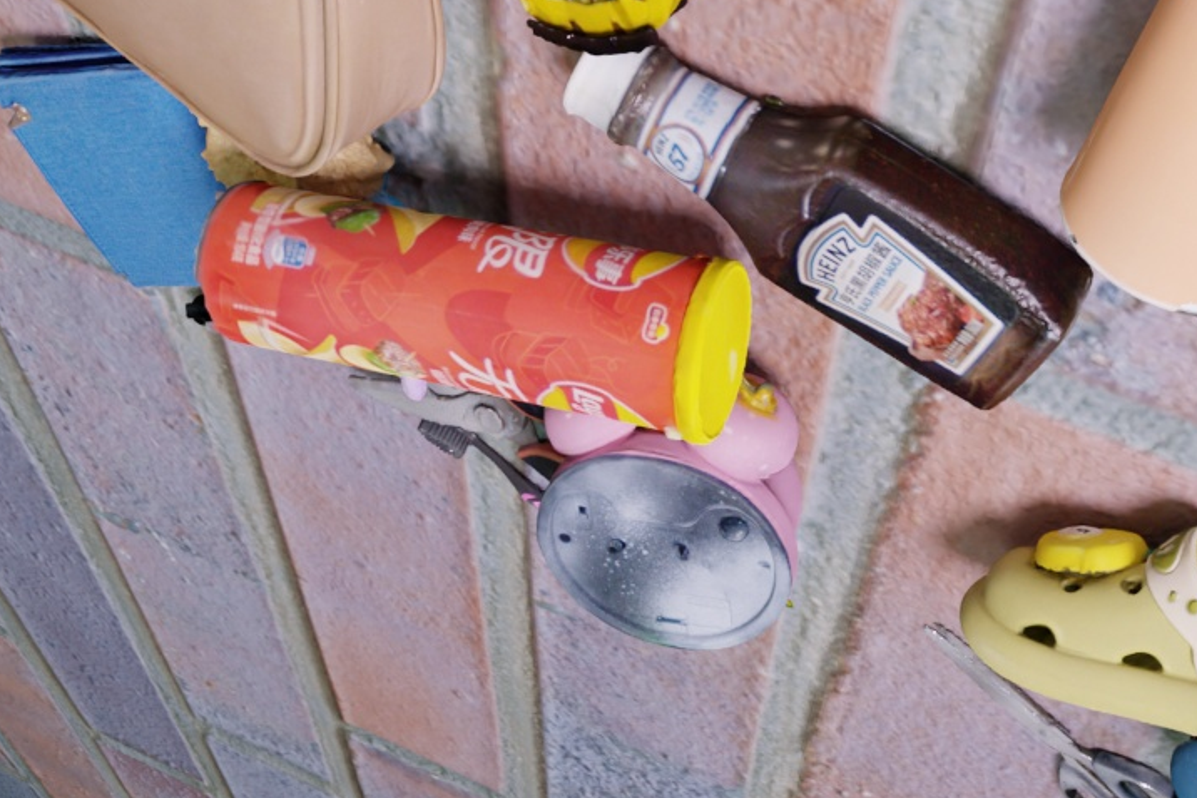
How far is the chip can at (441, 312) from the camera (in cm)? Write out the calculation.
Edges: (198, 267), (746, 358)
Physical span across the view ~ 22.1 cm
Span in pixels = sqrt((746 - 198)**2 + (358 - 267)**2) = 556 px
Focal length ~ 1530 px
Depth = focal length * physical span / span in pixels = 1530 * 22.1 / 556 = 60.8 cm
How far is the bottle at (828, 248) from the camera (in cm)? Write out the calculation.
Edges: (587, 55), (1059, 346)
Physical span across the view ~ 20.0 cm
Span in pixels = sqrt((1059 - 587)**2 + (346 - 55)**2) = 554 px
Depth = focal length * physical span / span in pixels = 1530 * 20.0 / 554 = 55.2 cm
